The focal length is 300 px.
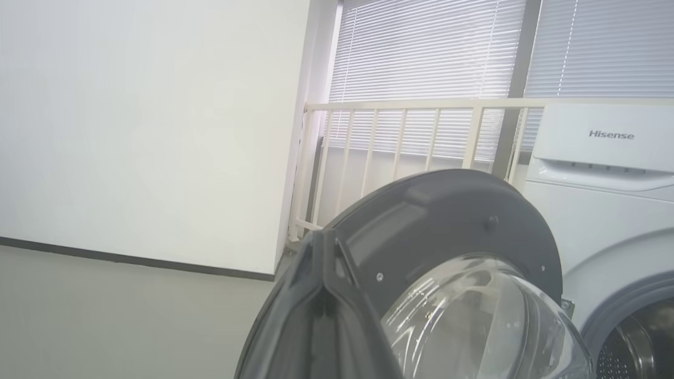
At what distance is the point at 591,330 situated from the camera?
0.436 metres

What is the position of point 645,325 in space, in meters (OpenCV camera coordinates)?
(0.459, 0.203, 0.431)

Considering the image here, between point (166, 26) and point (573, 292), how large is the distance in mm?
1606

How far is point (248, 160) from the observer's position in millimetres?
1383

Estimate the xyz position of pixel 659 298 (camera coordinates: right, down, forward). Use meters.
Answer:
(0.434, 0.147, 0.389)

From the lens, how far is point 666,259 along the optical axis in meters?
0.382

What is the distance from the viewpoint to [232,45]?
1.300 m

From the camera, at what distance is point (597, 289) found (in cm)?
43.3

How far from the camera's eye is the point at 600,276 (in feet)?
1.412

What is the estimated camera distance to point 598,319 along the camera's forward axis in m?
0.431

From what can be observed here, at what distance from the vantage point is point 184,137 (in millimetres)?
1328

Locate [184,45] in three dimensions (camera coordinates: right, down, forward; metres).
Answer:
(-0.670, -0.632, 1.273)

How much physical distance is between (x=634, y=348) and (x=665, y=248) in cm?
17.3

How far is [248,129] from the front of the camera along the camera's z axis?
4.514 feet
